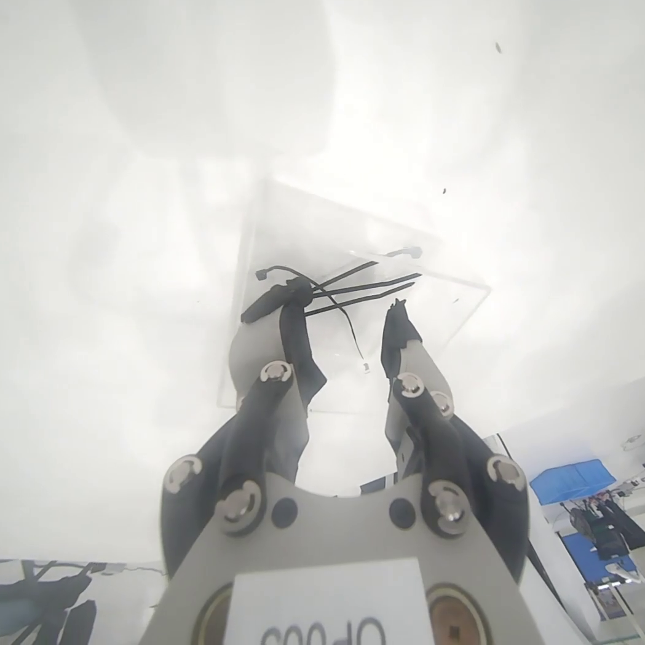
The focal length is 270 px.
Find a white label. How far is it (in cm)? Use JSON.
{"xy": [370, 603], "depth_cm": 4.7}
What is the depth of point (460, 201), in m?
0.13
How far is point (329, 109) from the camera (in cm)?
9.8
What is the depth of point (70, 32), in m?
0.08
